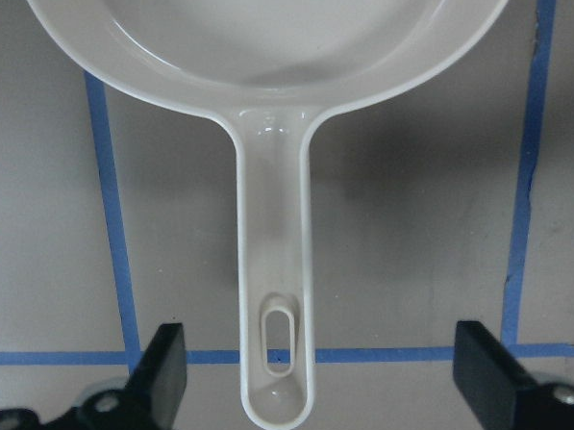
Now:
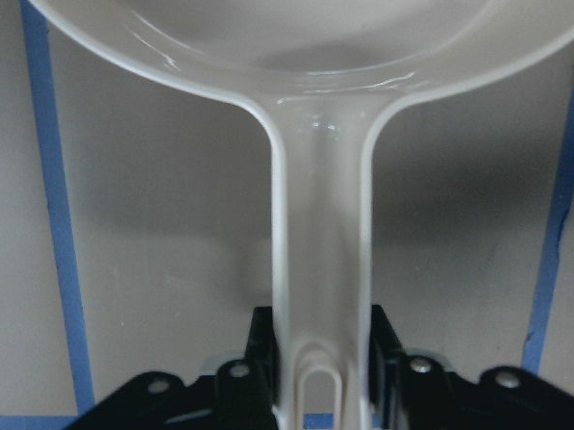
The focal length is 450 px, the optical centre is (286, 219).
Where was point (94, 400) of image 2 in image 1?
[138, 337]
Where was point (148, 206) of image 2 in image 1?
[179, 171]
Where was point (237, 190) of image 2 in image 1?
hidden
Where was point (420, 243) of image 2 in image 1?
[407, 197]
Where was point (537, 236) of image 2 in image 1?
[510, 188]
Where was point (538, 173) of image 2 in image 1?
[507, 133]
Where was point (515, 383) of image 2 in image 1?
on the gripper
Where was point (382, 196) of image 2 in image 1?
[372, 157]
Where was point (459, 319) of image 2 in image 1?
[444, 264]
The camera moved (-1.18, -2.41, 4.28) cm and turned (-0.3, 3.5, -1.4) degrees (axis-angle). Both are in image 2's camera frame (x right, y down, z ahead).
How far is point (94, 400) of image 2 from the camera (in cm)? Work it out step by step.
Same point in image 1: (138, 337)
Lens distortion: small
Without the rotation = (138, 337) rotated by (0.3, -3.5, 1.4) degrees = (104, 333)
Disparity in y = 333 − 400 = -67 px
Pixels from centre = 333 − 219 = 114 px
Depth = (focal length × move down − pixels from centre × move ahead) / disparity = (450 × (-2.41) − 114 × 4.28) / (-67) = (-1084.5 − 487.92) / (-67) = -1572.42 / (-67) = 23.5 cm
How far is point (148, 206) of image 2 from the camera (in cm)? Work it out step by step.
Same point in image 1: (179, 171)
Lens distortion: small
Without the rotation = (179, 171) rotated by (0.3, -3.5, 1.4) degrees = (151, 165)
Disparity in y = 165 − 206 = -41 px
Pixels from centre = 165 − 219 = -54 px
Depth = (focal length × move down − pixels from centre × move ahead) / disparity = (450 × (-2.41) − (-54) × 4.28) / (-41) = (-1084.5 − (-231.12)) / (-41) = -853.38 / (-41) = 20.8 cm
